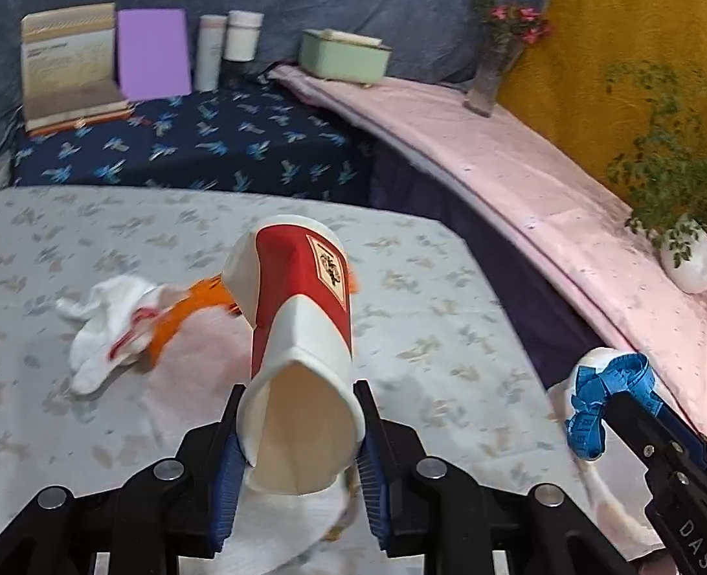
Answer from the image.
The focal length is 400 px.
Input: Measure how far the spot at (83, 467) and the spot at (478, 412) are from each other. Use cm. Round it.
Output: ~31 centimeters
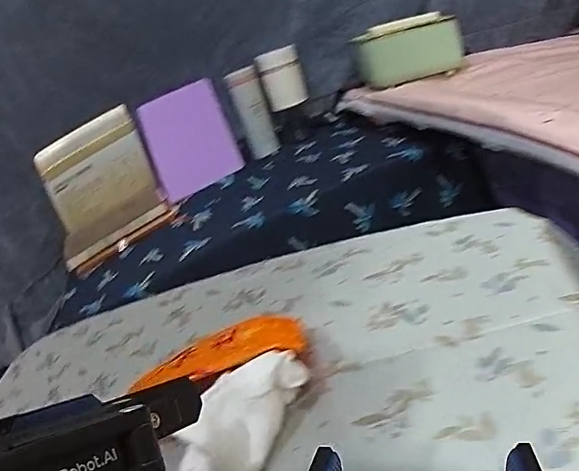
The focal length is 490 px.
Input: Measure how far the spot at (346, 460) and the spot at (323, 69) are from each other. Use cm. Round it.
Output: ~91 centimeters
